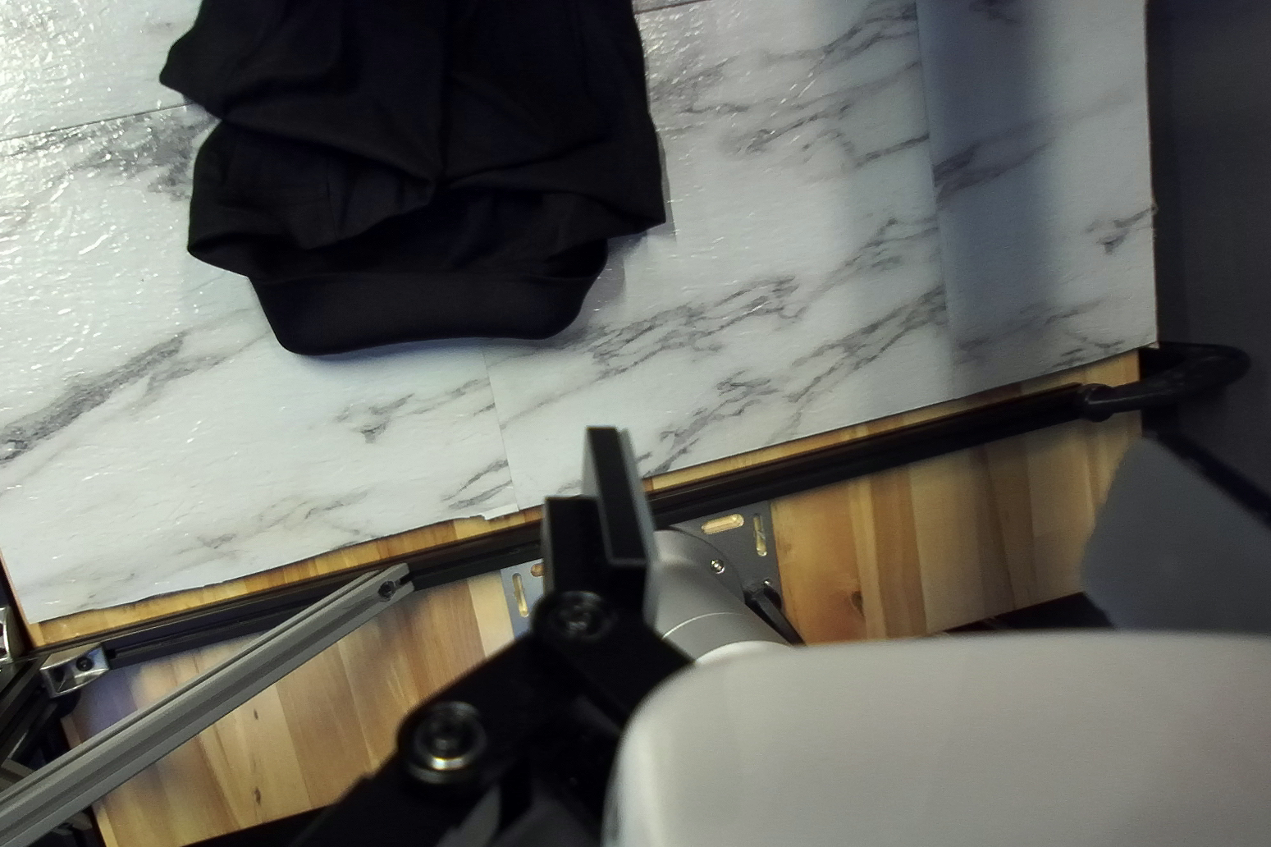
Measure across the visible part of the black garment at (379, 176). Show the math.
Actual size ≈ 26.2 cm
Edge pixels: (194, 176), (660, 176)
Size in pixels = 660 - 194 = 466 px
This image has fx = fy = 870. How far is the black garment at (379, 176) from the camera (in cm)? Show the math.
Depth = focal length × actual size / size in pixels = 870 × 26.2 / 466 = 48.9 cm
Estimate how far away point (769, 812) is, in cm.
6.5
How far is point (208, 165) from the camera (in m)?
0.47
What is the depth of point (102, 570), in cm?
52.1
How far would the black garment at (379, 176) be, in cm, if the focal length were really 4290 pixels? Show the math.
Depth = focal length × actual size / size in pixels = 4290 × 26.2 / 466 = 241.2 cm
